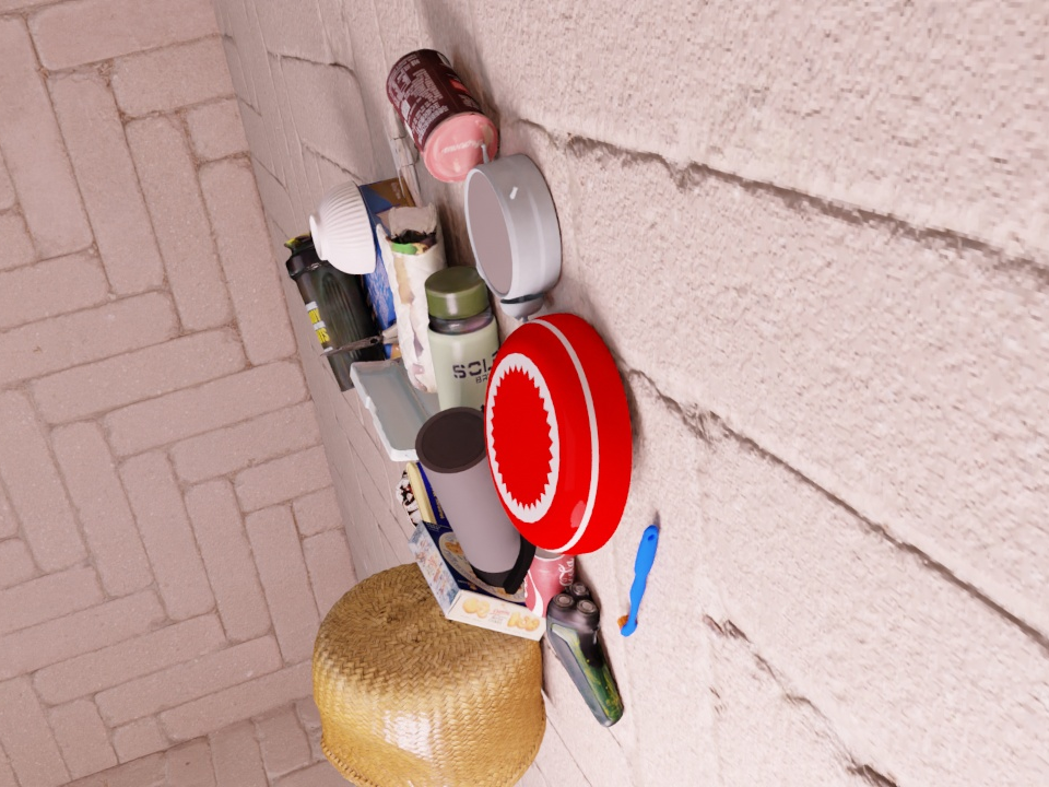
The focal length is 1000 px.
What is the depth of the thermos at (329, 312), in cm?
136.2
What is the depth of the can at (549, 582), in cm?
106.0
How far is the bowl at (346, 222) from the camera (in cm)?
126.0
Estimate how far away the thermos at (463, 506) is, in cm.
108.3
